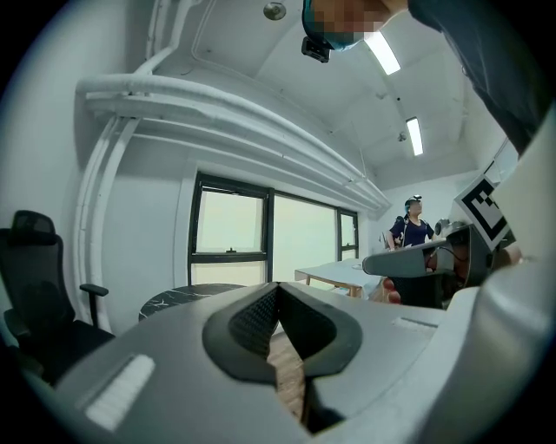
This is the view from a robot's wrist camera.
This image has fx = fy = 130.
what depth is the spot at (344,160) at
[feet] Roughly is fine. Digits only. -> 5
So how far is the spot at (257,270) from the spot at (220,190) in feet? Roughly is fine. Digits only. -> 3
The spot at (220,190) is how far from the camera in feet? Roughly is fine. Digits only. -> 4
